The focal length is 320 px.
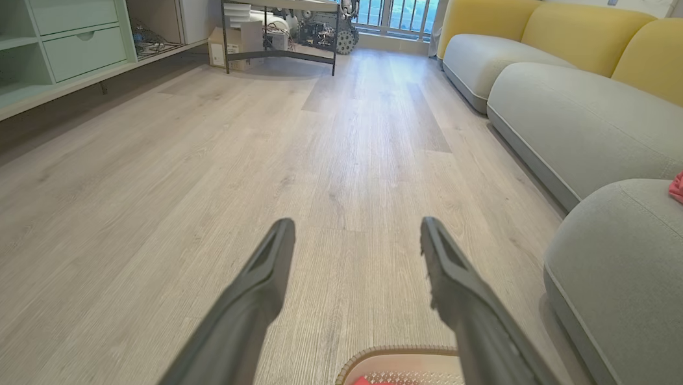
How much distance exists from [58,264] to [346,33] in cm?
290.2

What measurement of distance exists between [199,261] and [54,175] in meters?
0.652

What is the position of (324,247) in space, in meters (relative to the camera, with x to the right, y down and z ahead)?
(-0.045, 0.141, 0.825)

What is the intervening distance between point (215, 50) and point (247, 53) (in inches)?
8.00

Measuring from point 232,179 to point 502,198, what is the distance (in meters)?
0.934

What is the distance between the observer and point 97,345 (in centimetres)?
58.5

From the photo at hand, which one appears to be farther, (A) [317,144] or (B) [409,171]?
(A) [317,144]

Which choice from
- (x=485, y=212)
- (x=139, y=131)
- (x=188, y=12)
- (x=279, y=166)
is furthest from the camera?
(x=188, y=12)

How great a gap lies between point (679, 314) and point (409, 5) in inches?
151.17

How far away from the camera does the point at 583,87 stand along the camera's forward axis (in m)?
1.112

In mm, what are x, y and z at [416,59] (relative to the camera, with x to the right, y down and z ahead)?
(750, -1342, 3123)

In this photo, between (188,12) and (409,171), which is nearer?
(409,171)

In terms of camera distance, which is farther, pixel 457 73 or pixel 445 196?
pixel 457 73

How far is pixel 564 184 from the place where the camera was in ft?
3.196

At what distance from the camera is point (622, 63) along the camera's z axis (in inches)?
56.80

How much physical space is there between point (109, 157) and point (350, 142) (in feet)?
2.856

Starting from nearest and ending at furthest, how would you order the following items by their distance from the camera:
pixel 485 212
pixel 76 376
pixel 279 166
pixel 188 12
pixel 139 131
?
pixel 76 376
pixel 485 212
pixel 279 166
pixel 139 131
pixel 188 12

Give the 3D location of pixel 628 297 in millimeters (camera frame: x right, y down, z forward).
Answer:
(440, 162, 444)

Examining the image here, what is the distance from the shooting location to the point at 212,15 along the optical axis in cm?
201.1

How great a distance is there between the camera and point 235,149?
4.030ft

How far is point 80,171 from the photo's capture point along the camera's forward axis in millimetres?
1043

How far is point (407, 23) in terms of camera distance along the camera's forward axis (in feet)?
11.668

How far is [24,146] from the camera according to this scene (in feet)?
3.776
